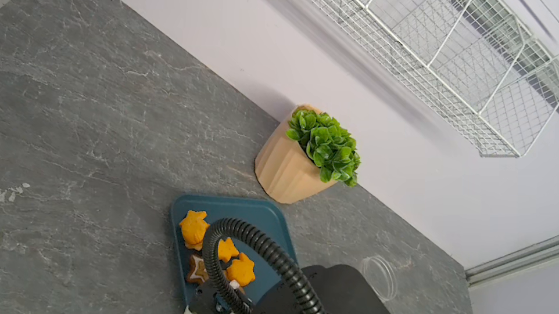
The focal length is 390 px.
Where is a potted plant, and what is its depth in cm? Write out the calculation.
Position in the image: (307, 157)
Edges: (255, 165), (352, 138)
Apparent size = √((352 − 255)² + (165 − 138)²) = 101 px
Actual size ≈ 16.5 cm
Depth = focal length × actual size / apparent size = 390 × 16.5 / 101 = 63.7 cm
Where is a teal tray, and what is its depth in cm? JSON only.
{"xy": [261, 213], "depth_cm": 65.0}
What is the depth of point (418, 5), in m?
0.61
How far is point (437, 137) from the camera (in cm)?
77.4
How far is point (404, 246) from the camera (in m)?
0.86
